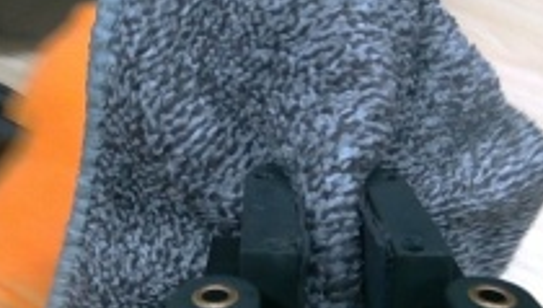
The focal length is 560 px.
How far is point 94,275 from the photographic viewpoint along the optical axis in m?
0.106

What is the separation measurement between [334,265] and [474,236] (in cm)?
5.0

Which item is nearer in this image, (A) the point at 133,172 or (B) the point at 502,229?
(A) the point at 133,172

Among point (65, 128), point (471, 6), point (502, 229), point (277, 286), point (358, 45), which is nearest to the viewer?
point (277, 286)

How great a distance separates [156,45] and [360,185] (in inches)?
1.73

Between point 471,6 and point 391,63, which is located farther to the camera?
point 471,6

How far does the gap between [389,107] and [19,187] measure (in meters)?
0.102

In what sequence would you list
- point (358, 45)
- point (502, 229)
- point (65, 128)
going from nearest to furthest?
point (358, 45), point (502, 229), point (65, 128)

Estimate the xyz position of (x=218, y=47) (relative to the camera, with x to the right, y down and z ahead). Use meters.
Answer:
(-0.010, -0.020, 0.107)

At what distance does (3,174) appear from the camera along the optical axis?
0.153m

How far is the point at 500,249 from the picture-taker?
132mm

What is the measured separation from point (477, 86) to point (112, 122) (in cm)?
8.0

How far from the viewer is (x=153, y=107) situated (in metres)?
0.102

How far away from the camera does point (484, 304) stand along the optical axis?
69mm

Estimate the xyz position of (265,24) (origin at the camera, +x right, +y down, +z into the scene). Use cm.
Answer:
(-0.1, -2.5, 10.8)

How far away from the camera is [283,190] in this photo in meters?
0.094

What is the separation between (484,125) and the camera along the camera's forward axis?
128 mm

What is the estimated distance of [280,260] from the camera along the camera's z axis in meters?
0.076

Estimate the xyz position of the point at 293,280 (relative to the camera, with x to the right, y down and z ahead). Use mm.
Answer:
(3, 17, 76)

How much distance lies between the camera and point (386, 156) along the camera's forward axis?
0.109m

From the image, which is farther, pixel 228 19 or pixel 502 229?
pixel 502 229

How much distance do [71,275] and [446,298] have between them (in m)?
0.070

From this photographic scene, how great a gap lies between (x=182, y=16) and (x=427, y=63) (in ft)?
0.180
